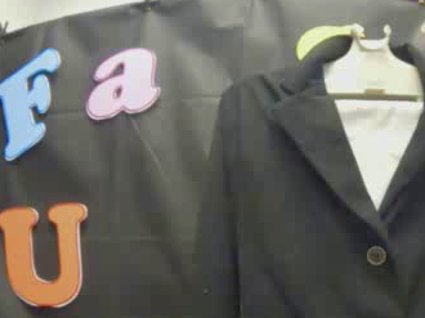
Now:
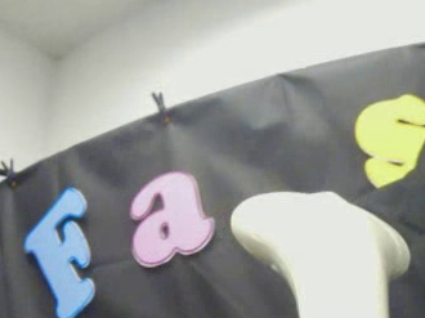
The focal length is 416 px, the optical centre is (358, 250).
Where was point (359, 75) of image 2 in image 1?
[319, 3]
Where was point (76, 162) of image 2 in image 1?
[62, 29]
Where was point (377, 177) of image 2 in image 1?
hidden
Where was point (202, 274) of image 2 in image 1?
[137, 131]
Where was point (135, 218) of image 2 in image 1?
[97, 79]
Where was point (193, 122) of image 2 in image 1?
[170, 14]
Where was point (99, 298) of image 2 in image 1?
[46, 140]
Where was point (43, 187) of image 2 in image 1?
[26, 46]
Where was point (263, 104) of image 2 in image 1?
[231, 10]
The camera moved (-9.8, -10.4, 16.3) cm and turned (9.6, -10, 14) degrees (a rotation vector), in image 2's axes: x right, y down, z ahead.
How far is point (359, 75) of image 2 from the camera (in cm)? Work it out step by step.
Same point in image 1: (319, 3)
Lens distortion: too large to triangulate
Depth by eye: about 91.8 cm
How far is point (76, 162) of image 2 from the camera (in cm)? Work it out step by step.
Same point in image 1: (62, 29)
Lens distortion: too large to triangulate
Depth by eye: about 86.8 cm
